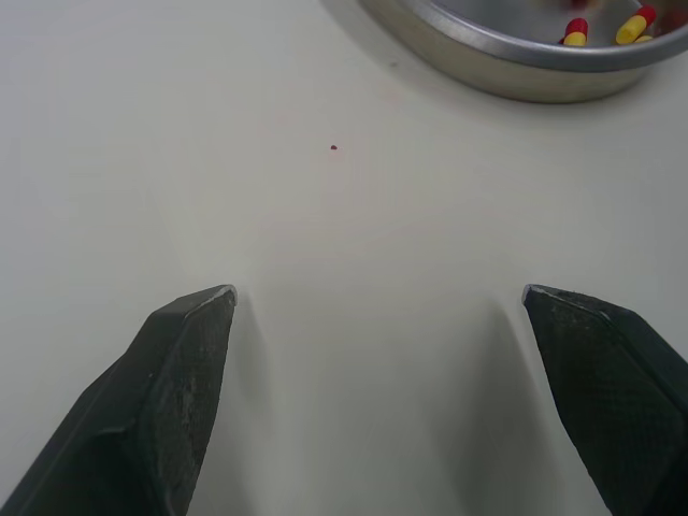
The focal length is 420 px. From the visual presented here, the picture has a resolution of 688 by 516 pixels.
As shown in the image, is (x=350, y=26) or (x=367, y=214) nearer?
(x=367, y=214)

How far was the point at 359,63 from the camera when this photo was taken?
0.465ft

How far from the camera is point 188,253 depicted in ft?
0.356

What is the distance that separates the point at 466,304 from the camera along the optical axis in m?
0.107

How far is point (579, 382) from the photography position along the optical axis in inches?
3.06

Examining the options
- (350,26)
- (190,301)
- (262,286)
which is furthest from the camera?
(350,26)

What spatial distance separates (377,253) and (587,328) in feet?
0.171

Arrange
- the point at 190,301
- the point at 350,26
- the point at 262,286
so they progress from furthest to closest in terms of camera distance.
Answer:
the point at 350,26 > the point at 262,286 > the point at 190,301

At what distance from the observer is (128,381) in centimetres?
6.0

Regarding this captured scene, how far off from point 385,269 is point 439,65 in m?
0.079

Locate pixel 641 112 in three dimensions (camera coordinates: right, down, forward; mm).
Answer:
(98, -48, 139)

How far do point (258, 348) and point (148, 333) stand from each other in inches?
1.39

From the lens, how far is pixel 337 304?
10.6 cm

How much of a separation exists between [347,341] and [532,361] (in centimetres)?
4.5

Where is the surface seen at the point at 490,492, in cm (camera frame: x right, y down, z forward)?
(3.1, 5.0, 8.9)

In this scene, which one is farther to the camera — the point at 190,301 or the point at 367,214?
the point at 367,214

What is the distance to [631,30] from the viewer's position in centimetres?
15.0

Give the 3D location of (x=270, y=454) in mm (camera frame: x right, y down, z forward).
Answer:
(-16, 43, 92)

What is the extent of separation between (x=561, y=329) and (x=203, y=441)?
0.073 metres

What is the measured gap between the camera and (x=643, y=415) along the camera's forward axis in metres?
0.062

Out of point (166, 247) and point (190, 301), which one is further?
point (166, 247)

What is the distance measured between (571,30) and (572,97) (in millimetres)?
30

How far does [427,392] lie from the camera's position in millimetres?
98
